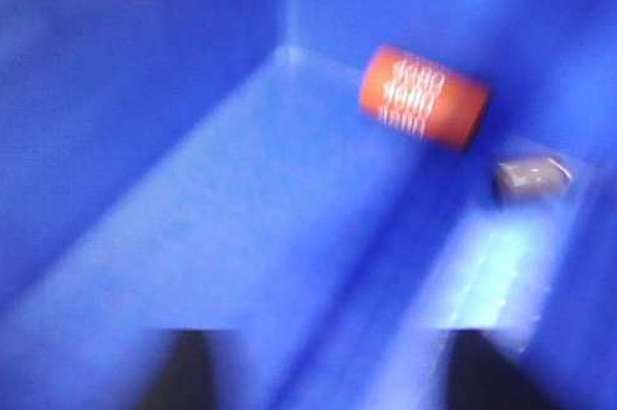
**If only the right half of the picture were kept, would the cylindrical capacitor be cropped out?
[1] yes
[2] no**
[2] no

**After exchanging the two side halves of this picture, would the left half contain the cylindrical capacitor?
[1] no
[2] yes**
[2] yes

